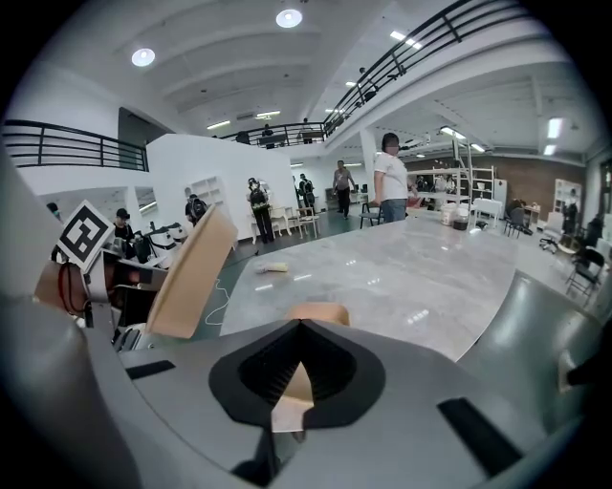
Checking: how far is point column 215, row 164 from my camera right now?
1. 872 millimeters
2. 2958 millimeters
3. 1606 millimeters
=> 2. 2958 millimeters
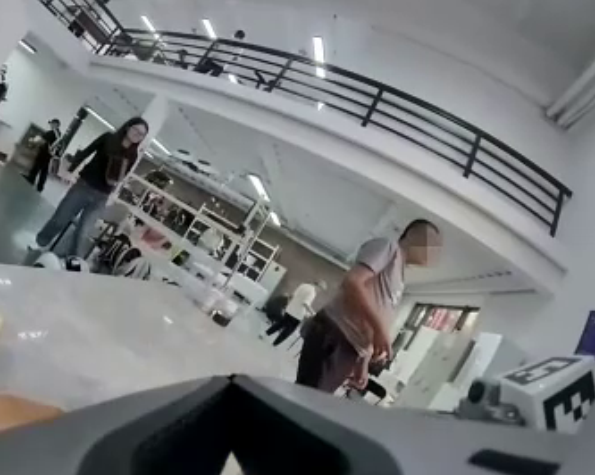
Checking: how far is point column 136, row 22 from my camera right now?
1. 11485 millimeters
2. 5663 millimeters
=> 2. 5663 millimeters
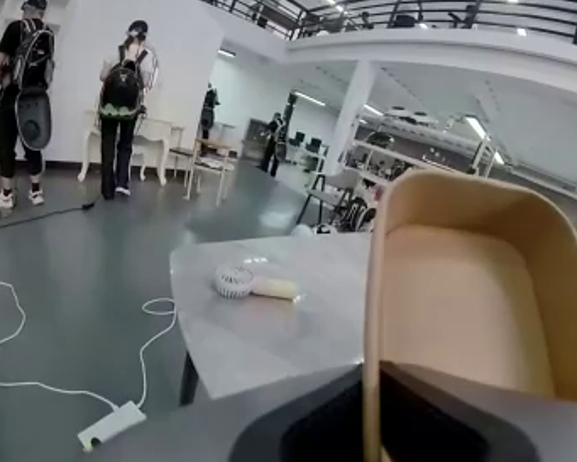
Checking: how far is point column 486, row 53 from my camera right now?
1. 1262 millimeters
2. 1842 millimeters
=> 2. 1842 millimeters
